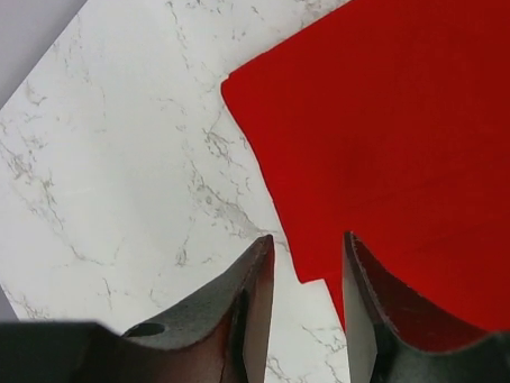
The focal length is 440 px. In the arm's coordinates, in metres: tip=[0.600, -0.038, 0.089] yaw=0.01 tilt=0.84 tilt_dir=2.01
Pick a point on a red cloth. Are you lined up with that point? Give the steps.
Red cloth: pixel (465, 119)
Where the gripper would land if lowered straight down: (365, 212)
Gap right in the picture ≈ 0.043 m
Gap up in the picture ≈ 0.042 m
Picture right, in the arm's axes = (cos(yaw), sin(yaw)) = (cos(0.01), sin(0.01)) = (1.000, 0.010)
Picture up, in the arm's axes = (-sin(yaw), cos(yaw)) = (-0.010, 1.000)
Move = gap right × picture right + gap up × picture up = 0.043 × (1.000, 0.010) + 0.042 × (-0.010, 1.000) = (0.043, 0.042) m
Goal = tip + move = (0.600, -0.038) + (0.043, 0.042) = (0.643, 0.004) m
Length of the move = √(0.043² + 0.042²) = 0.060 m
Lined up (within 0.02 m)? 0.060 ≥ 0.02, so no
